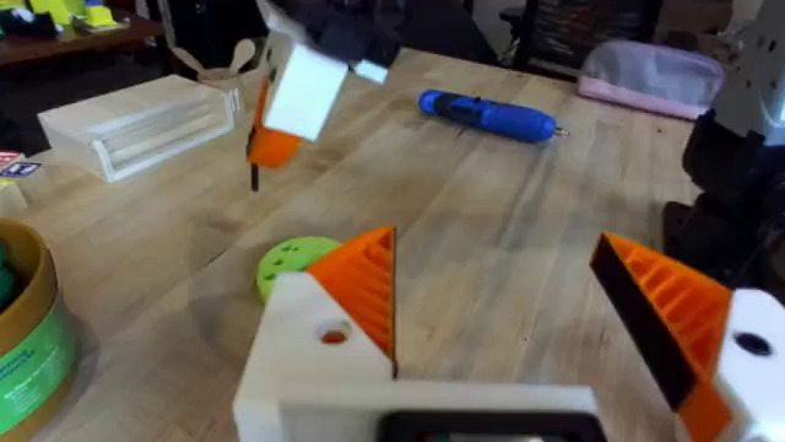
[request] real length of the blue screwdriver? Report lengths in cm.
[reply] Taking its longest dimension, the blue screwdriver measures about 23.9cm.
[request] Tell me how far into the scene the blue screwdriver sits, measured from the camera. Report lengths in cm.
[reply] From the lens, the blue screwdriver is about 65.1cm away.
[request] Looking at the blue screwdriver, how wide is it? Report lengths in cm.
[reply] Edge to edge, the blue screwdriver spans 4.5cm.
